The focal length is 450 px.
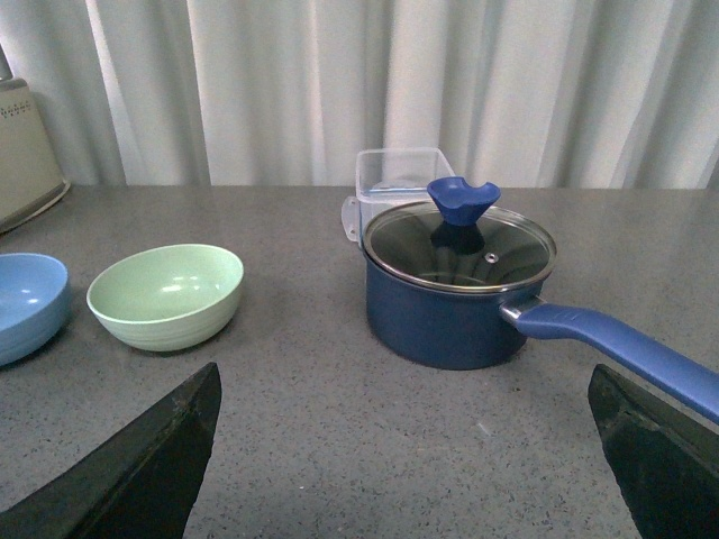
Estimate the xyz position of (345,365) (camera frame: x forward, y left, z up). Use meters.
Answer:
(0.386, 0.013, -0.078)

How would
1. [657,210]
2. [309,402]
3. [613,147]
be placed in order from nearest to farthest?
1. [309,402]
2. [657,210]
3. [613,147]

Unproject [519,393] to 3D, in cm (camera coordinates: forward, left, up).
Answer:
(35.7, -12.8, -9.5)

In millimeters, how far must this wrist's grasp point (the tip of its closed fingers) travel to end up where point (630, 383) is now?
48

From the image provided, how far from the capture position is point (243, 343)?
1.350ft

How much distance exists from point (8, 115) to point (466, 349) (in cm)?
69.1

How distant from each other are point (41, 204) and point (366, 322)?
573mm

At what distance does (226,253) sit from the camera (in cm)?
44.2

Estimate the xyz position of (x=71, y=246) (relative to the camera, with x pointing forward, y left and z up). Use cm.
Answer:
(58.3, 38.0, 3.8)

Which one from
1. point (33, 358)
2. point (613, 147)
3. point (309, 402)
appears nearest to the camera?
point (309, 402)

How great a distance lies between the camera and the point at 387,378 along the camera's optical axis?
1.217ft

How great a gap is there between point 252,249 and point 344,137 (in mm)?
269

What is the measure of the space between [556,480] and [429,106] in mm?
562

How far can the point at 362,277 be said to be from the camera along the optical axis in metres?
0.509

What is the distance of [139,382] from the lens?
369 mm

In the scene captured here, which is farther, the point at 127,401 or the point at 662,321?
the point at 662,321

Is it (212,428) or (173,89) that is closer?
(212,428)

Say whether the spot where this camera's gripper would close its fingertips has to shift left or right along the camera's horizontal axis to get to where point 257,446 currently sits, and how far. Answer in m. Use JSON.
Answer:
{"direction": "left", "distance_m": 0.080}

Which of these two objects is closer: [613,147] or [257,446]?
[257,446]

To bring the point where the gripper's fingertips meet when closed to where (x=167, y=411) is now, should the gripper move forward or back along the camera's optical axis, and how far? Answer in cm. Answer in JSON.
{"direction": "back", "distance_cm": 2.0}

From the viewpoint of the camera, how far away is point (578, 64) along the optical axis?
67.4cm

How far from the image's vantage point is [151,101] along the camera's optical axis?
0.699 m

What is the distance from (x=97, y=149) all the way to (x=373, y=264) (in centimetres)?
64.7

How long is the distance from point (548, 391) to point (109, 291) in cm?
39.2

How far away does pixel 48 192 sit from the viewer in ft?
2.283

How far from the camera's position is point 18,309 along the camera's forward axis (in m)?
0.434

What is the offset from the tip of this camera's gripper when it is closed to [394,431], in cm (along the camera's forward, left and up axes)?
(22.4, -1.7, -9.2)
